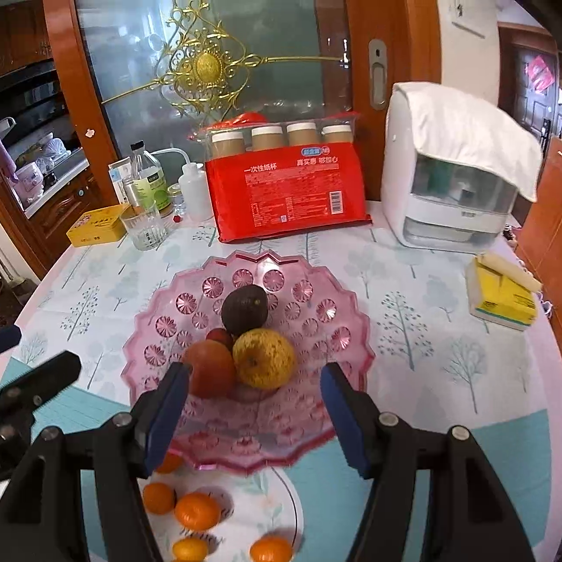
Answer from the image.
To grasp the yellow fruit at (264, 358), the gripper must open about 6.4 cm.
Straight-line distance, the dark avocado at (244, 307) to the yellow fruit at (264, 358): 6.1 cm.
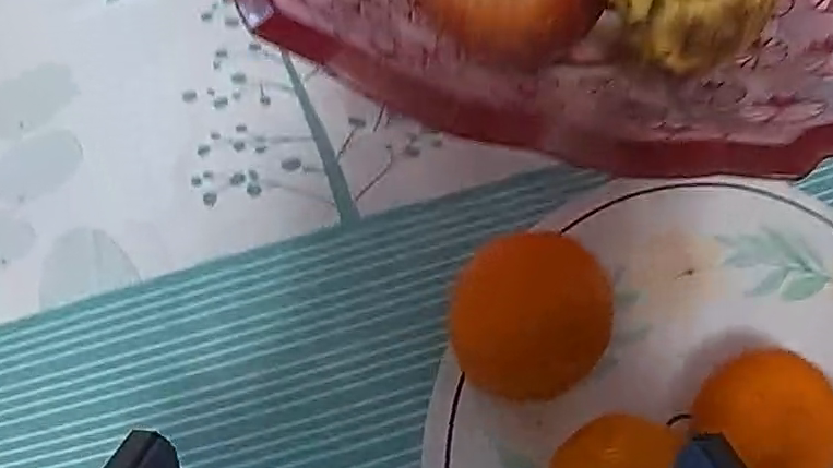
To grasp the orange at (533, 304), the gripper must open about 4.1 cm.
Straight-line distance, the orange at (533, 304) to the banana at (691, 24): 10.4 cm.
